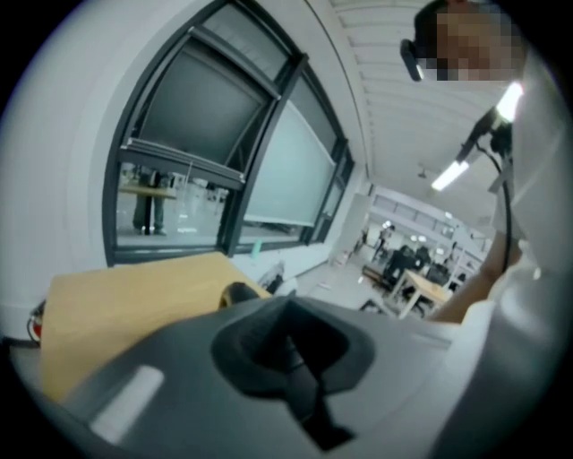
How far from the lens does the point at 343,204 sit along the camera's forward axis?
2.766 m

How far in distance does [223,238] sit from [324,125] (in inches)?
80.72

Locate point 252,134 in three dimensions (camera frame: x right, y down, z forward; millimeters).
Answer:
(-299, -773, 957)

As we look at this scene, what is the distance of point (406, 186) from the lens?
2.596 m

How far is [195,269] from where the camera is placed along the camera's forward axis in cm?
40.5

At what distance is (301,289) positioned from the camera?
5.569 feet

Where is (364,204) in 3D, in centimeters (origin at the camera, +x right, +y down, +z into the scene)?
(158.6, -50.3, 257.0)

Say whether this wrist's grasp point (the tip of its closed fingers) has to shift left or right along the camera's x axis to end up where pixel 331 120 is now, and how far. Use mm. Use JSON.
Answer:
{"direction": "right", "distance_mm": 657}

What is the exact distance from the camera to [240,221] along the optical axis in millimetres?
1102

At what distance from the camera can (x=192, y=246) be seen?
100.5 centimetres

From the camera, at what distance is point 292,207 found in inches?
68.67

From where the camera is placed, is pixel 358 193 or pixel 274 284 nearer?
pixel 274 284

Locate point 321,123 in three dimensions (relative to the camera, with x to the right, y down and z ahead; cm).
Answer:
(47.9, -152.2, 162.2)

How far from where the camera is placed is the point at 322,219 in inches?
100.49

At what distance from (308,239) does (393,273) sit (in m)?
1.862

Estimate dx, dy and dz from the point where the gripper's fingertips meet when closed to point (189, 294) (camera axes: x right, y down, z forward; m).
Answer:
(-0.285, 0.130, 0.196)

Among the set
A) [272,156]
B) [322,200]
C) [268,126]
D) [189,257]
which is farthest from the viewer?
[322,200]

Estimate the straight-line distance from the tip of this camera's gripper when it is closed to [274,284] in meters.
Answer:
1.235

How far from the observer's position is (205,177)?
775 millimetres

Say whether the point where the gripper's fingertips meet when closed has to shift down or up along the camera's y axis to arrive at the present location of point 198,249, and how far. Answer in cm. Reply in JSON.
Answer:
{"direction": "down", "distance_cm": 12.2}

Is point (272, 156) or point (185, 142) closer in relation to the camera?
point (185, 142)

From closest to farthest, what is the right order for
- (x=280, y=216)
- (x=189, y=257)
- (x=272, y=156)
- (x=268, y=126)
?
(x=189, y=257), (x=268, y=126), (x=272, y=156), (x=280, y=216)

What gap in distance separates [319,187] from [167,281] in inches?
83.23

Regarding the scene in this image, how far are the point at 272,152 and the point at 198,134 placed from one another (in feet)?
2.187

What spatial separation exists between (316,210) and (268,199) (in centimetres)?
111.9

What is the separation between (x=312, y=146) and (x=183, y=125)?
1.435m

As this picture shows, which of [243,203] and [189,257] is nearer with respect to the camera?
[189,257]
